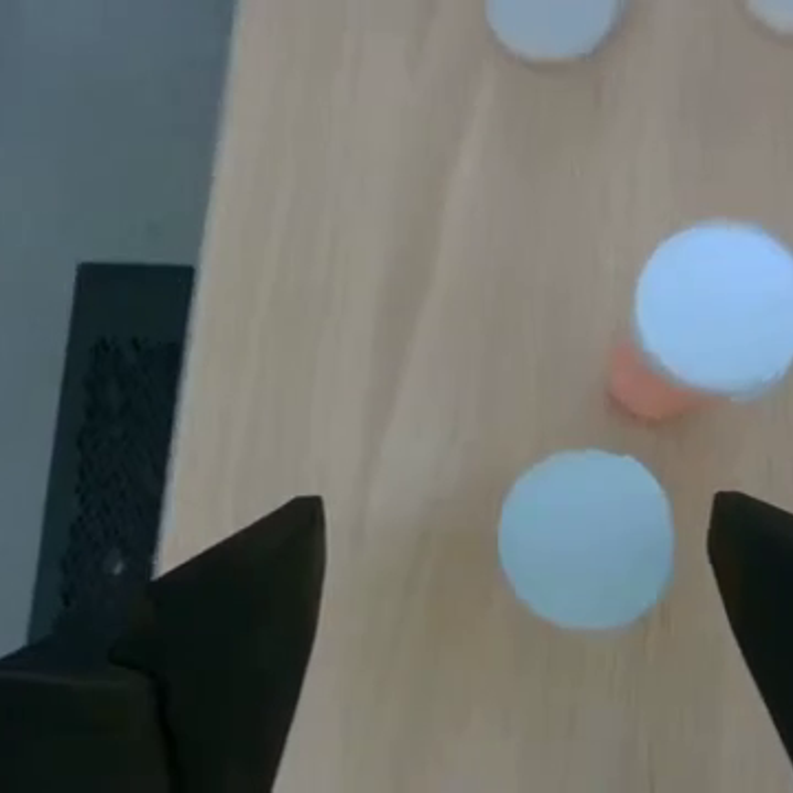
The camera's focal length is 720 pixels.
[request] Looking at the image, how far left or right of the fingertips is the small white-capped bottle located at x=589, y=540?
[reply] Right 1.0 centimetres
